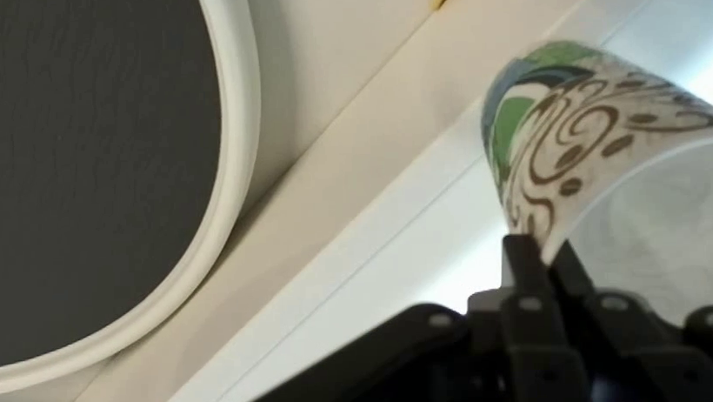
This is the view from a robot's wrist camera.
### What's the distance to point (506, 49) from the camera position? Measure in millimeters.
~250 mm.

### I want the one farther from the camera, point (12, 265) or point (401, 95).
Point (12, 265).

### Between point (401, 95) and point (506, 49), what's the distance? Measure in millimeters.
~72 mm.

